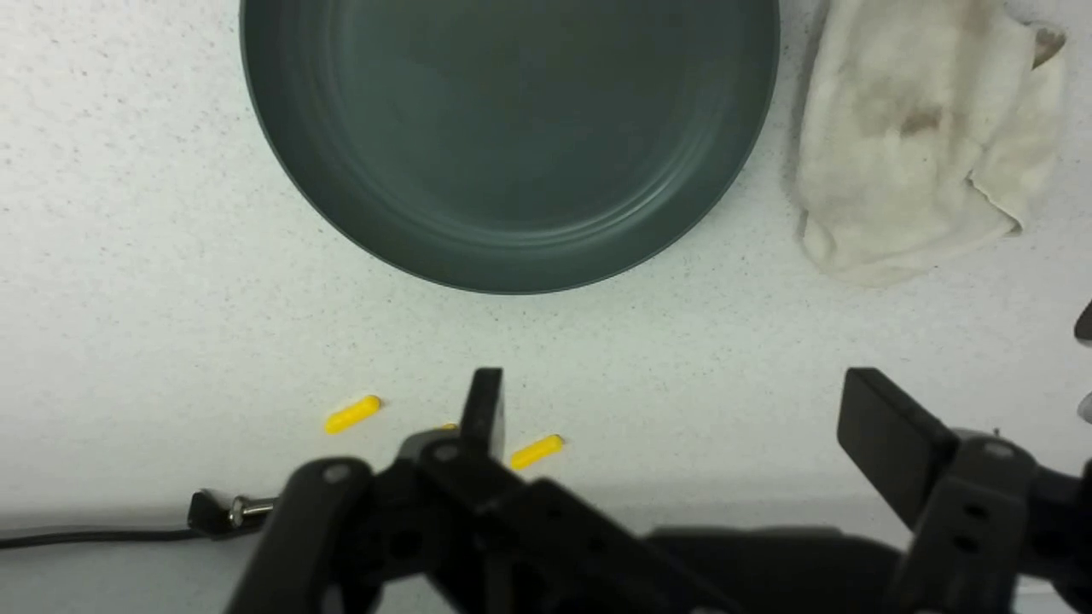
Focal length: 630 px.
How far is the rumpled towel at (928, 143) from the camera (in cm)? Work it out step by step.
True size ≈ 15.6 cm
Endpoints: (798, 143), (1059, 143)
Size in the image = 1059 - 798 = 261 px
Depth = focal length × true size / size in the image = 630 × 15.6 / 261 = 37.7 cm
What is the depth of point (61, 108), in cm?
33.9
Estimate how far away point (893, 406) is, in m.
0.14
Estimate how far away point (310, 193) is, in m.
0.34
